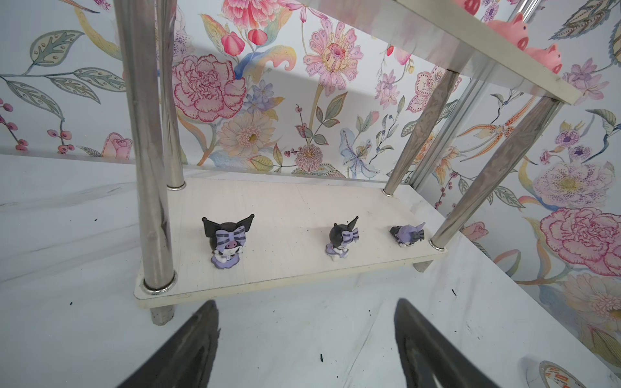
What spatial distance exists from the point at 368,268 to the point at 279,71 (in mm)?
433

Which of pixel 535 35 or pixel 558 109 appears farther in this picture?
pixel 535 35

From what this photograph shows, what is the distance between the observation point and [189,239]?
0.897ft

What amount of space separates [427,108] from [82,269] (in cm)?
61.2

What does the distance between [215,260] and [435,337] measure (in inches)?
9.16

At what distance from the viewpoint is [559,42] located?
1.759 feet

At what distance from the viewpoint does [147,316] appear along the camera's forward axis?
0.25 meters

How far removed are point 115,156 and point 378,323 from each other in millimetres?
602

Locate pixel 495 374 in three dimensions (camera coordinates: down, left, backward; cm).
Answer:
(26.3, -28.4, -32.9)

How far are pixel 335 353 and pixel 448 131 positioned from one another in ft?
2.48

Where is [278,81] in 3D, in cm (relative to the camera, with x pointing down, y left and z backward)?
(-23.5, 6.7, -51.4)

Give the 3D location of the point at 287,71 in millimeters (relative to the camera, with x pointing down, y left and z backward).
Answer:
(-255, 47, -507)

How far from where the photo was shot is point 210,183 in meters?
0.37

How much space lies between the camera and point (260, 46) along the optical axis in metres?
0.46

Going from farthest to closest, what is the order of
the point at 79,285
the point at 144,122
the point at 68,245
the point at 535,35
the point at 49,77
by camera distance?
the point at 535,35 > the point at 49,77 > the point at 68,245 > the point at 79,285 > the point at 144,122

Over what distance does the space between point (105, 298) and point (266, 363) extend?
0.660 feet

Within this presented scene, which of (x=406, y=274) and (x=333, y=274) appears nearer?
(x=333, y=274)

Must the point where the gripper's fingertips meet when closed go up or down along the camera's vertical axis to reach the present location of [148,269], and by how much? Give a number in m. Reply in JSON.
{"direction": "down", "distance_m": 0.019}

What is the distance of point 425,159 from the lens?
819 millimetres

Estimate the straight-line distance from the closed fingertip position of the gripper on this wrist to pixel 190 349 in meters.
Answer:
0.04

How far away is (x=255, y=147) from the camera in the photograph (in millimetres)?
576

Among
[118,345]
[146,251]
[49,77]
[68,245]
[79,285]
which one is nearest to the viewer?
[146,251]

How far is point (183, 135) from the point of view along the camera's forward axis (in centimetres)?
49.9

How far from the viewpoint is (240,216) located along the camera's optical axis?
33.3 centimetres

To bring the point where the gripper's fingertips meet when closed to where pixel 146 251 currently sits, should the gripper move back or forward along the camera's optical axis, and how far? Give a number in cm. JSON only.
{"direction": "forward", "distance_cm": 9.6}

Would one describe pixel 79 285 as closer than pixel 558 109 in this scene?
Yes

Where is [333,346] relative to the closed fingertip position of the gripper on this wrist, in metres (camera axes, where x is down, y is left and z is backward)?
(0.147, -0.035, -0.196)
